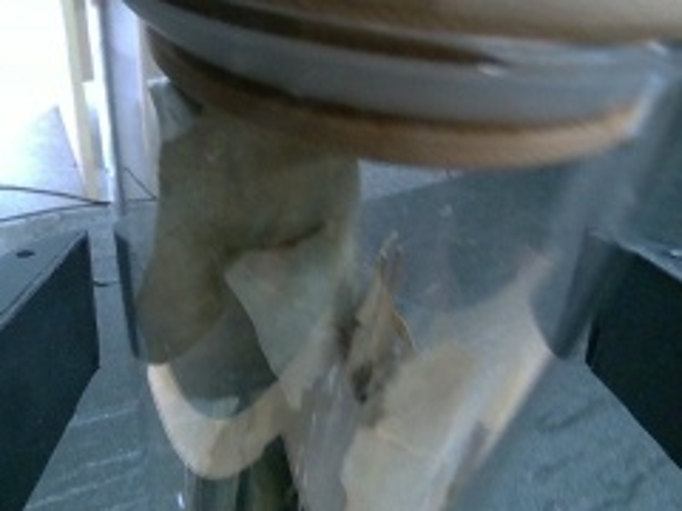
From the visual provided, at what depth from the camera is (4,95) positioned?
77.73 inches

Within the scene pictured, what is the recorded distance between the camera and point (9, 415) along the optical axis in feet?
0.235

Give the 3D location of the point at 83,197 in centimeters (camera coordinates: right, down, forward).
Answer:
(-69.2, -15.6, 160.0)

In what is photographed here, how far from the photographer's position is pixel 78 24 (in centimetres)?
130.4

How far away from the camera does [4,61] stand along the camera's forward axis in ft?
7.111

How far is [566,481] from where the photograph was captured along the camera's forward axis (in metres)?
0.190

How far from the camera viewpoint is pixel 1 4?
2.576 metres

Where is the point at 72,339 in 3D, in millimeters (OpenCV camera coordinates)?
(-40, 12, 89)

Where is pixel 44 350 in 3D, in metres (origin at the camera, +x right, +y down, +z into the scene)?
(-0.040, 0.013, 0.080)

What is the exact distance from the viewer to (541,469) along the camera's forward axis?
192 mm

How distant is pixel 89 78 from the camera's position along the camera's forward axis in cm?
143.4

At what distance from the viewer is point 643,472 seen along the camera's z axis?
0.644 feet
